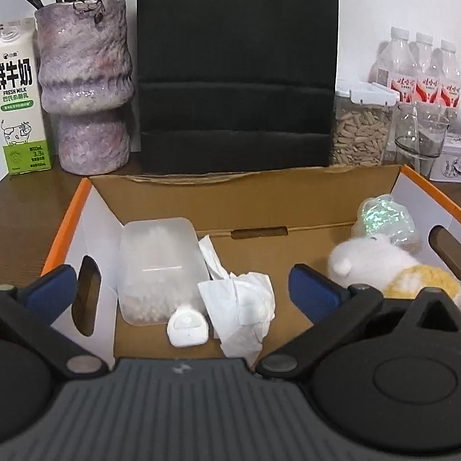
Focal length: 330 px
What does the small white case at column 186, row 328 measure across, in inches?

around 1 inch

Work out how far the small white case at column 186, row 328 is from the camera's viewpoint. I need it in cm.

around 21 centimetres

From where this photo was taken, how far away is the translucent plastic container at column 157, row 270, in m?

around 0.23 metres

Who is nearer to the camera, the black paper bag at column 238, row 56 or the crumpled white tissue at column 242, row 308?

the crumpled white tissue

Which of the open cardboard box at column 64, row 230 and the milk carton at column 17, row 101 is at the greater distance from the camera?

the milk carton

